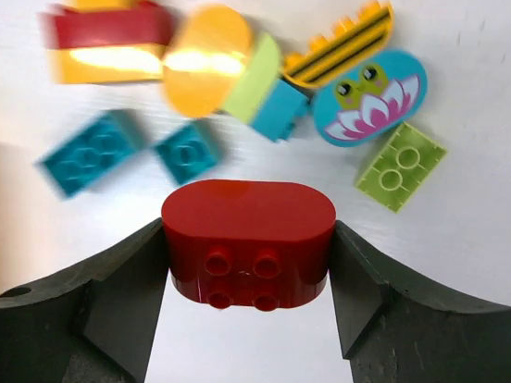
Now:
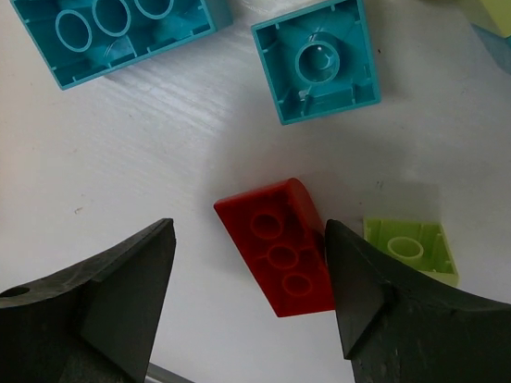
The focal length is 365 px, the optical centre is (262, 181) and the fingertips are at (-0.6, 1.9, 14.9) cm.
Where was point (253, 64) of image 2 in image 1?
[159, 163]
